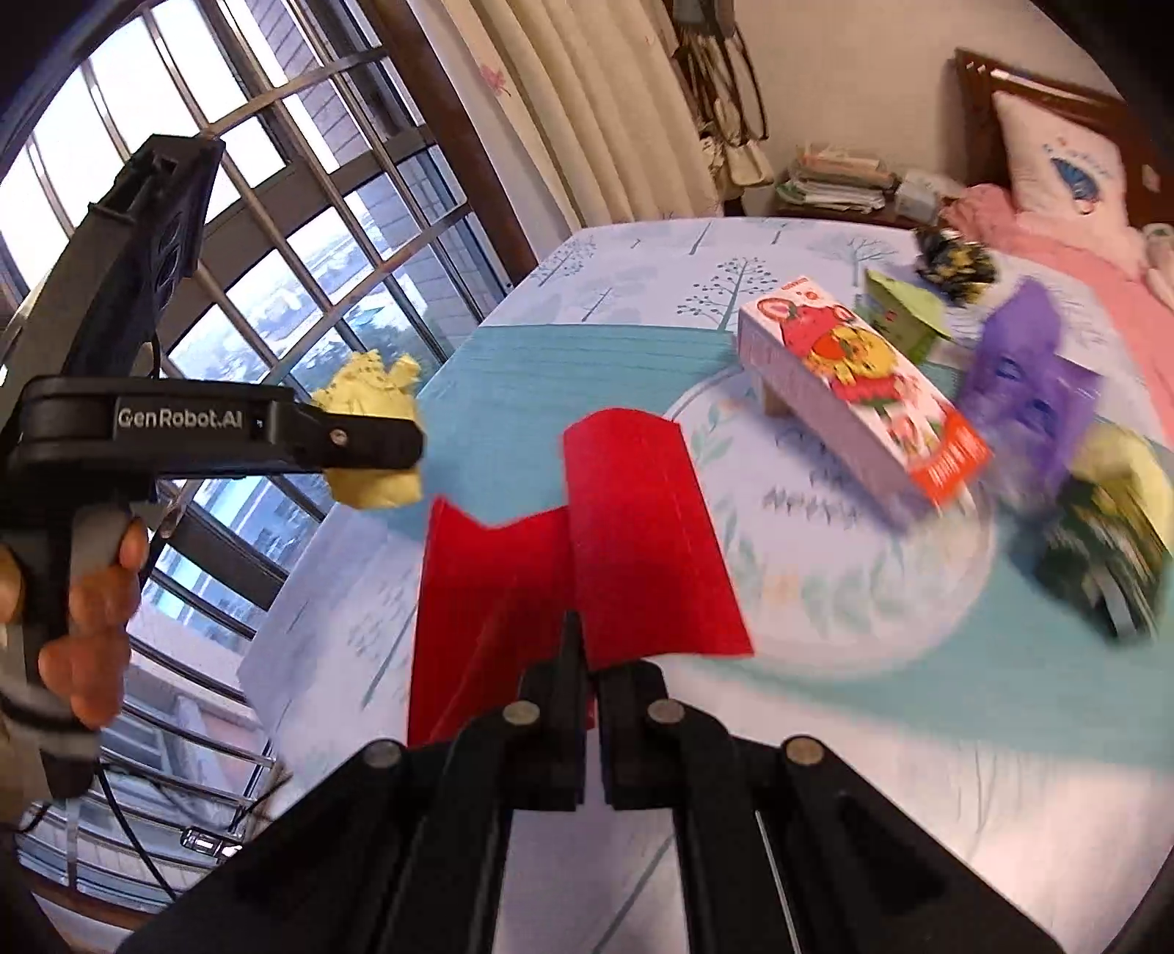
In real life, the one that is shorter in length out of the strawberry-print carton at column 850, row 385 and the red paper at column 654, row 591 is the red paper.
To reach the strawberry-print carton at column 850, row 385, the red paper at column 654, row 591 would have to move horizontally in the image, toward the right.
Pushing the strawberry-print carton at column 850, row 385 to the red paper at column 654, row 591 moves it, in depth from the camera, closer
